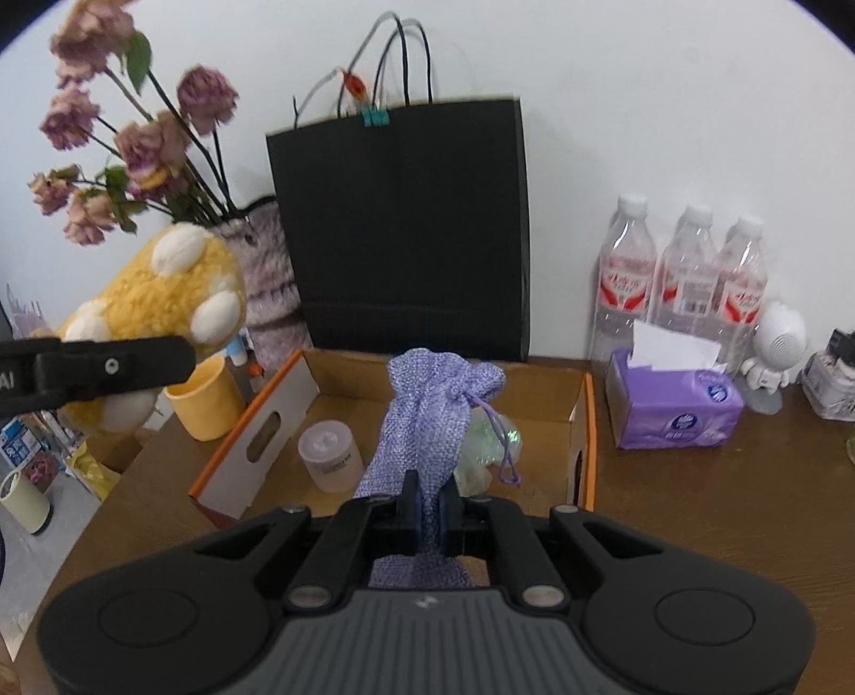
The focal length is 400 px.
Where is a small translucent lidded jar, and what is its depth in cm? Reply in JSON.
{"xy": [329, 455], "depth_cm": 35.8}
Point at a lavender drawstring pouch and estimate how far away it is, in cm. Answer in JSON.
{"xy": [428, 417], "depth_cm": 14.8}
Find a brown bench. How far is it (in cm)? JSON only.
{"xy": [695, 514], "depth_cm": 30.1}
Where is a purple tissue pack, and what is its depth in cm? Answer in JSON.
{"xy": [676, 407], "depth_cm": 32.8}
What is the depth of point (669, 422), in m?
0.340
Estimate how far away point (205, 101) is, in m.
0.250
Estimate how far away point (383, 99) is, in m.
0.366
